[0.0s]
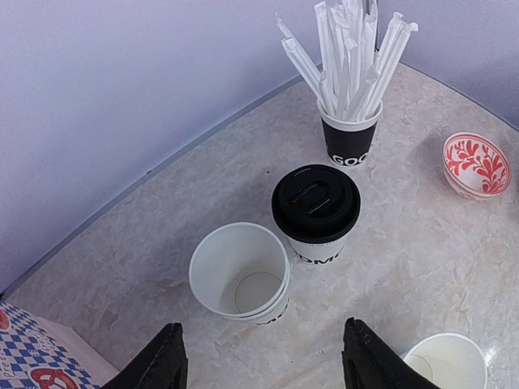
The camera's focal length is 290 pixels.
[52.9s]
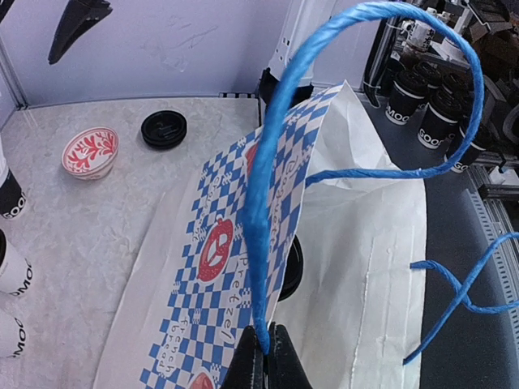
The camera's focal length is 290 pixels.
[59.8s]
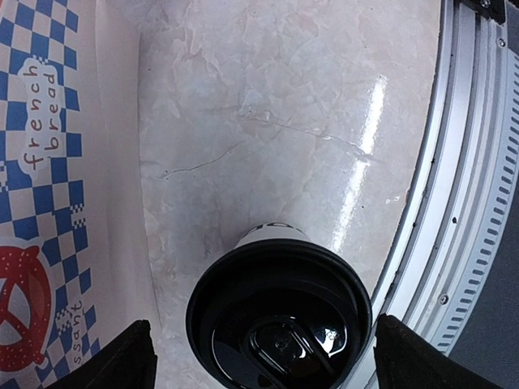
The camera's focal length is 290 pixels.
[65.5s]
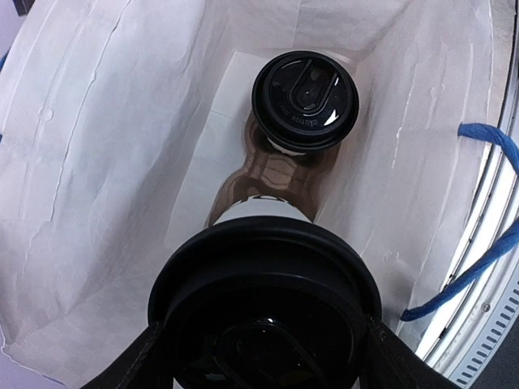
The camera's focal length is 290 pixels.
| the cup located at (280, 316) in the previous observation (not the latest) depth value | 0.107 meters |
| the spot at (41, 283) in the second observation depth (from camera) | 0.353 meters |
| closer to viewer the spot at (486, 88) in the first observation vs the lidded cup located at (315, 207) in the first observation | The lidded cup located at (315, 207) in the first observation |
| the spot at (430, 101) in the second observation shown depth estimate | 0.551 meters |
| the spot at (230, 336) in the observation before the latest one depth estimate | 0.112 meters |
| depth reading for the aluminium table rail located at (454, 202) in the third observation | 0.221 meters |
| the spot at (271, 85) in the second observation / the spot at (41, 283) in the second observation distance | 0.503 meters |
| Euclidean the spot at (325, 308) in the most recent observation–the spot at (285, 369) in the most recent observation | 0.028 meters |
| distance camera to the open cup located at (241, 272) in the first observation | 0.348 meters |
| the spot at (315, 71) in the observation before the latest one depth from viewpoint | 0.214 meters |
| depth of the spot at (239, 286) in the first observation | 0.360 meters |
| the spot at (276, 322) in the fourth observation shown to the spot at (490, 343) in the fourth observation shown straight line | 0.348 meters |
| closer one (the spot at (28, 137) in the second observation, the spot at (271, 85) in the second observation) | The spot at (271, 85) in the second observation |
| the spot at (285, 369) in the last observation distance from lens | 0.085 meters |
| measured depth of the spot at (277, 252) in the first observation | 0.263 meters |
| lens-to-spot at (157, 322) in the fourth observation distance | 0.089 meters |
